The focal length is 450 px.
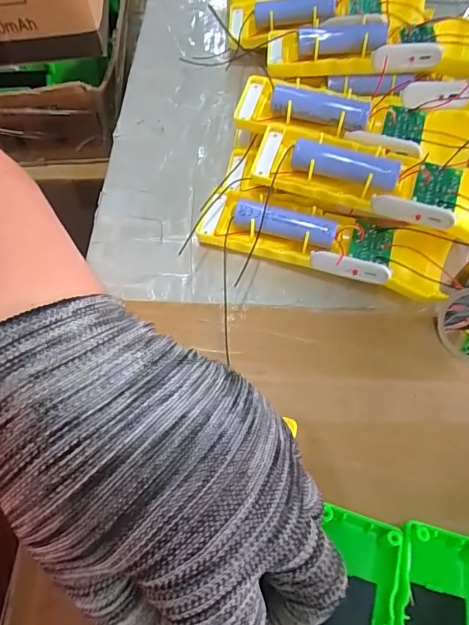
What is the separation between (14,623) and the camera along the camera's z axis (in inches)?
8.01

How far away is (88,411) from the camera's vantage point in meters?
0.13

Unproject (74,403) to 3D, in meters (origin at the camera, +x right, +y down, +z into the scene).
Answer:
(-0.047, 0.027, 0.132)

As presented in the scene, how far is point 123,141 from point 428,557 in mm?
338

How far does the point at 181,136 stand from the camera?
0.36m

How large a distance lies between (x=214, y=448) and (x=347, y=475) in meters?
0.13

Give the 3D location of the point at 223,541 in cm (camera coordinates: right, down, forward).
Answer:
(-0.3, 6.2, 12.0)

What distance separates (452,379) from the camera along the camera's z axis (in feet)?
0.87

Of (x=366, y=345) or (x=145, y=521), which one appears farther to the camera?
(x=366, y=345)

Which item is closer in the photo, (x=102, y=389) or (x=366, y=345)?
(x=102, y=389)

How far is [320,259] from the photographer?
279 millimetres

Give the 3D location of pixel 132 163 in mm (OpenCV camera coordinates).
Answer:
(-77, -114, 339)

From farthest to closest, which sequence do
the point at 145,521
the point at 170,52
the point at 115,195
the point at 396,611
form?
1. the point at 170,52
2. the point at 115,195
3. the point at 396,611
4. the point at 145,521

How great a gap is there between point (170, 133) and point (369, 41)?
16.3cm

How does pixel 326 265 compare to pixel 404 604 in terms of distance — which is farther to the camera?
pixel 326 265

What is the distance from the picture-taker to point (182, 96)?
375 millimetres

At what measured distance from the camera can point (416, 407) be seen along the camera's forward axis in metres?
0.25

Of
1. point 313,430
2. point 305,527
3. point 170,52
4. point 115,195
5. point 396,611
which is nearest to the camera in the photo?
point 305,527

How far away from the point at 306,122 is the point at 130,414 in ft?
0.81

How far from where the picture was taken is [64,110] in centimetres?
39.1

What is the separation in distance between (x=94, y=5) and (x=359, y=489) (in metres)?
0.37

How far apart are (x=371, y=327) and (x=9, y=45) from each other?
0.35 meters

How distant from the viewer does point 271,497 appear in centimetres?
13.3
